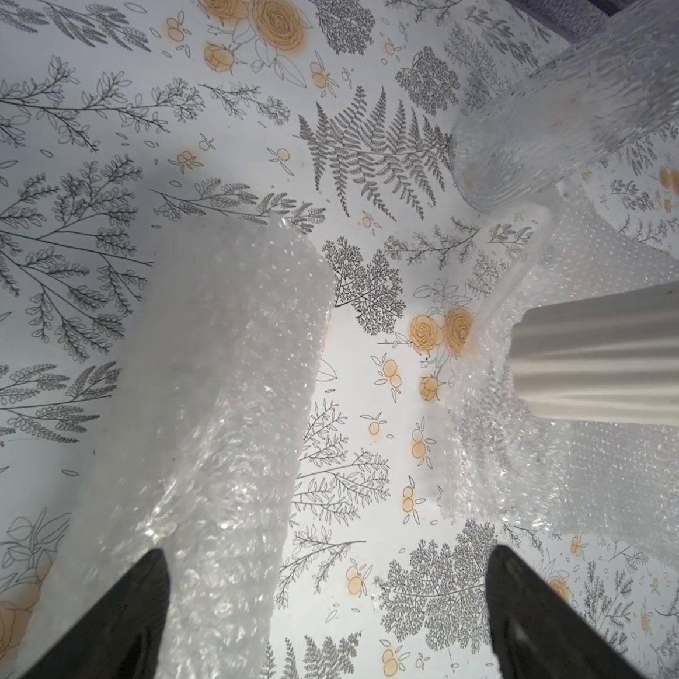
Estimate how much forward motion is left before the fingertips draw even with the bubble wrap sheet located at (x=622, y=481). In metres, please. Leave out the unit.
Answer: 0.236
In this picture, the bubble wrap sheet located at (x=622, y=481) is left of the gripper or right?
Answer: right
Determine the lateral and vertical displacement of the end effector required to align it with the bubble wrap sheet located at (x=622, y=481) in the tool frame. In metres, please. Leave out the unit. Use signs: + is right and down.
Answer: [0.307, 0.213]
